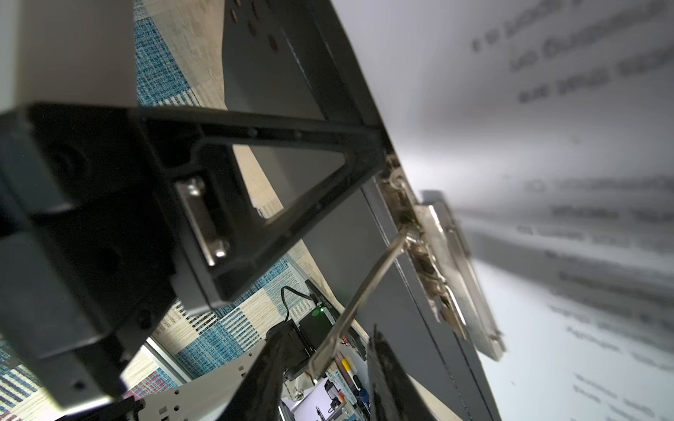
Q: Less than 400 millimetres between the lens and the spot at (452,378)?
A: Yes
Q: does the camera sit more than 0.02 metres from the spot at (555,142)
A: Yes
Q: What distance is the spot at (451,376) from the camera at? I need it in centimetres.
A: Roughly 18.1 centimetres
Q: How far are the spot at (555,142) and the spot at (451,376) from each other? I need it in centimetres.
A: Roughly 18.0 centimetres
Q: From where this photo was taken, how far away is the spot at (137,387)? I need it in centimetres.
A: Roughly 64.2 centimetres
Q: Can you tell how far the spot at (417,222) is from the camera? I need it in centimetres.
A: Roughly 11.2 centimetres
